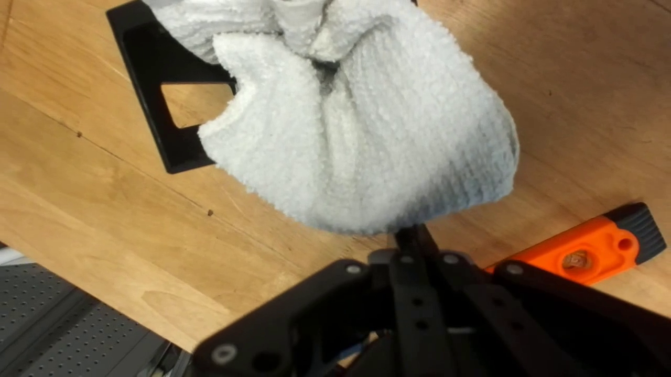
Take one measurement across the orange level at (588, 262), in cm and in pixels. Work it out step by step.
True span ≈ 4.3 cm
Endpoints: (574, 227), (597, 281)
Apparent span = sqrt((597 - 574)^2 + (281 - 227)^2) = 59 px
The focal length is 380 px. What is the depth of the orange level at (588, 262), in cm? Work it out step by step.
Distance from the camera = focal length * true span / apparent span = 380 * 4.3 / 59 = 27.7 cm
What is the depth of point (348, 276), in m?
0.115
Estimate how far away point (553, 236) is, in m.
0.303
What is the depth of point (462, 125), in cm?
13.4
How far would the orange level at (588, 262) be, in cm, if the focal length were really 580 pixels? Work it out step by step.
Distance from the camera = focal length * true span / apparent span = 580 * 4.3 / 59 = 42.3 cm
